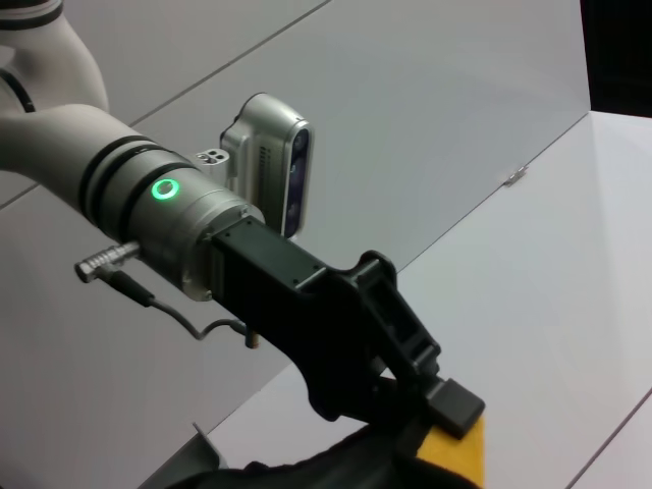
Along the optical axis, pixel (524, 186) is offset behind pixel (45, 248) by 322 mm.
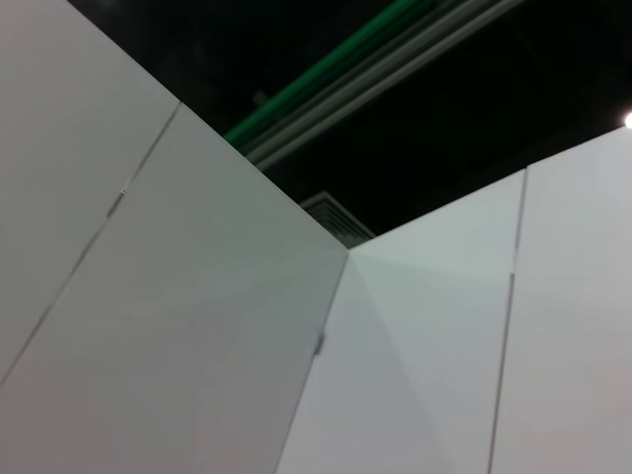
Along the optical axis, pixel (360, 247) is offset behind pixel (212, 189) by 157 mm.
